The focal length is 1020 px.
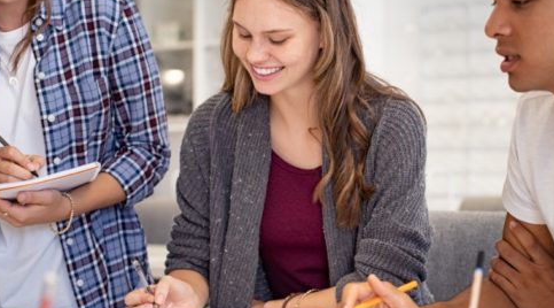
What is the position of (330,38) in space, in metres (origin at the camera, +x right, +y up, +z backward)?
(0.10, 0.21, -1.88)

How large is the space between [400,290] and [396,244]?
0.27 m

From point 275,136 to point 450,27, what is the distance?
362 centimetres

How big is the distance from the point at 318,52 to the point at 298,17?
87 mm

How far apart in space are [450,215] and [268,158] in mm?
650

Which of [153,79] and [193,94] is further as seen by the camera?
[193,94]

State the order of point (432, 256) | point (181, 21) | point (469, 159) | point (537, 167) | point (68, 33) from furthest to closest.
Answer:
point (181, 21) > point (469, 159) > point (432, 256) > point (68, 33) > point (537, 167)

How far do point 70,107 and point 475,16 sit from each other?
371 centimetres

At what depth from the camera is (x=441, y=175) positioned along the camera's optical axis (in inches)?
214

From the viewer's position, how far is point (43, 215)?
1787 millimetres

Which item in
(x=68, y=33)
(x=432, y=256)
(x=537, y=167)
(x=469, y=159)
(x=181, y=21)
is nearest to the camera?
(x=537, y=167)

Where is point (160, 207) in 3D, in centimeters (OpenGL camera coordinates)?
(-37, -17, -324)

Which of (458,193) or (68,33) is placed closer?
(68,33)

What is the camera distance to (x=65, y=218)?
1844mm

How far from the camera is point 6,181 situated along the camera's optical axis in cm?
171

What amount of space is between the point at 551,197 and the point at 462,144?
3.82 meters

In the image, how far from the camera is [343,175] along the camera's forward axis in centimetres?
184

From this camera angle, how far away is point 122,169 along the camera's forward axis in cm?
187

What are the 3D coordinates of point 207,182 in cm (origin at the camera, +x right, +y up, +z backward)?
(-13, -5, -197)

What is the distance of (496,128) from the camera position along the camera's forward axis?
524 cm

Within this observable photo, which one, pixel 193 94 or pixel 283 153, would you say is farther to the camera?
pixel 193 94

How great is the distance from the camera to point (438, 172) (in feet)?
17.9

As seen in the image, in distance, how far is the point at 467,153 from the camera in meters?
5.36
